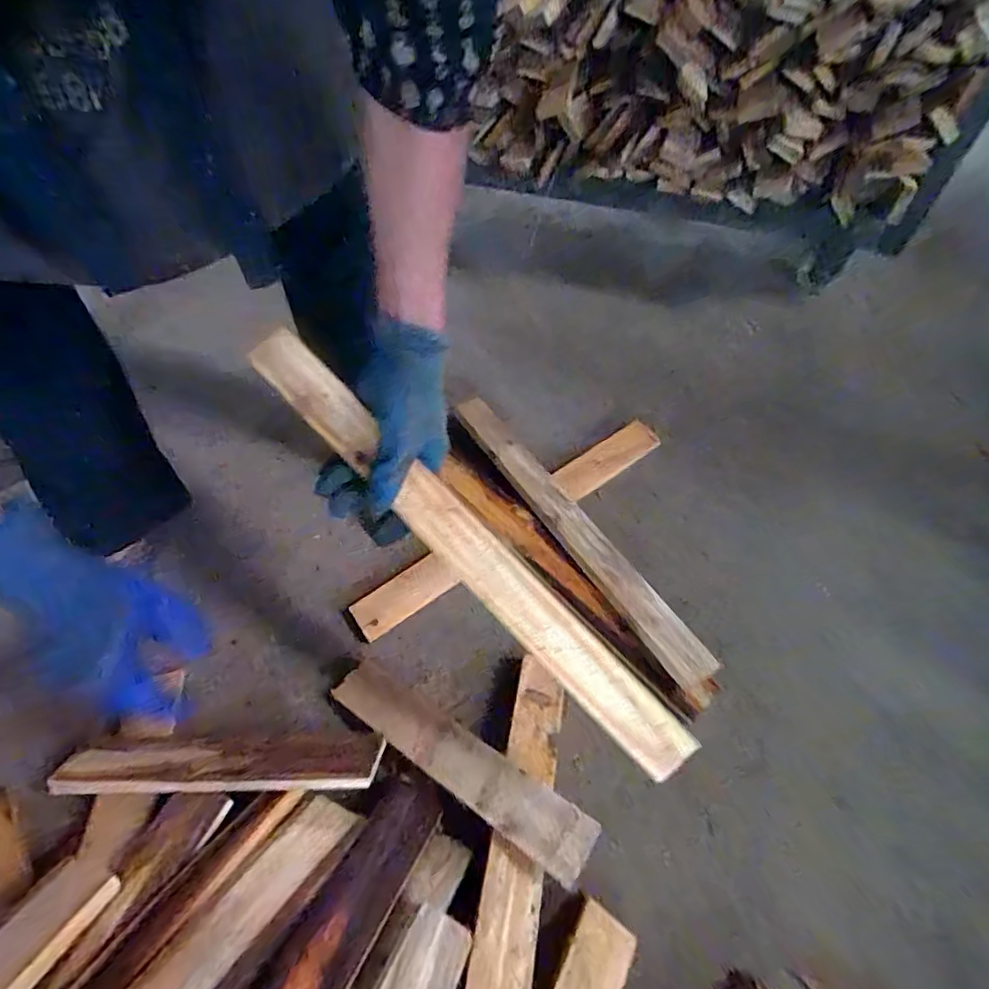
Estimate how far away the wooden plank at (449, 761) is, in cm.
49.9
